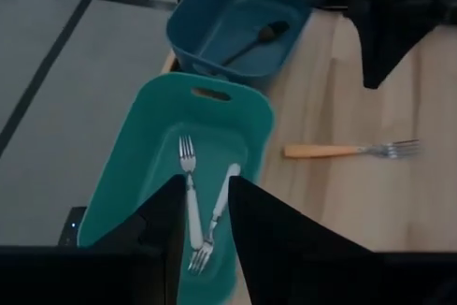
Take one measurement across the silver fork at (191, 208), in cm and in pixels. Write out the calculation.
Real size ≈ 18.0 cm
Opposite edges: (185, 135), (195, 251)
Size in the image = √((195 - 185)² + (251 - 135)²) = 116 px
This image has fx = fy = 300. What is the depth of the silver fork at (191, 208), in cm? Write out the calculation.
Distance from the camera = focal length · real size / size in the image = 300 · 18.0 / 116 = 46.6 cm
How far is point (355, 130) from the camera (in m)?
0.479
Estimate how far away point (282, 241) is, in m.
0.063
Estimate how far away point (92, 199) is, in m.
0.355
